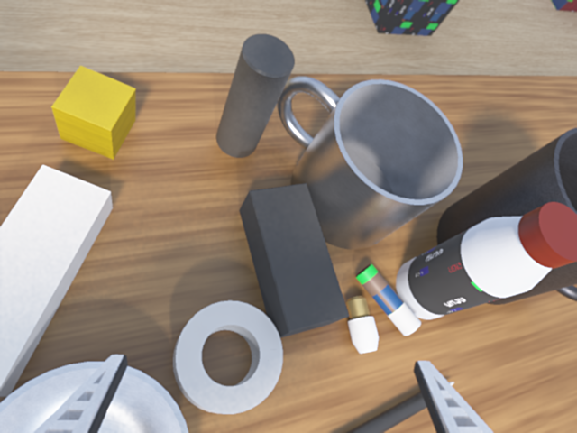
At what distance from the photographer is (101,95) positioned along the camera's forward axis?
0.825 feet

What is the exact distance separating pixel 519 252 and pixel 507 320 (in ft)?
0.430

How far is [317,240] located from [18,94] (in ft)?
0.685

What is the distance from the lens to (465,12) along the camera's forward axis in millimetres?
2145

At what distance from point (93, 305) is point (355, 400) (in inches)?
6.43

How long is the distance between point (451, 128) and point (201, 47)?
1.447 metres

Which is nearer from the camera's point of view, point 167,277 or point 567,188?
point 167,277

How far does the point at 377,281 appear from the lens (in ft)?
0.930

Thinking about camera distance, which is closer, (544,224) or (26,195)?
(544,224)

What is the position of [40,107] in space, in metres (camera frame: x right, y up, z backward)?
(-0.157, 0.069, -0.272)

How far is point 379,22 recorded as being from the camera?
6.071 ft

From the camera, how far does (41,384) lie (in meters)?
0.198

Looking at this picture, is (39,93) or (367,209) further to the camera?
(39,93)

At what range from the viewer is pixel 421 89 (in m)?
0.391

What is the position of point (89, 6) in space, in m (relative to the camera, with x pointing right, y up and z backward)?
(-0.673, 0.709, -1.460)

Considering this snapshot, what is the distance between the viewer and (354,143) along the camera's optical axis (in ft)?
1.071

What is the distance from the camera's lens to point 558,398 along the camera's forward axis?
1.014ft
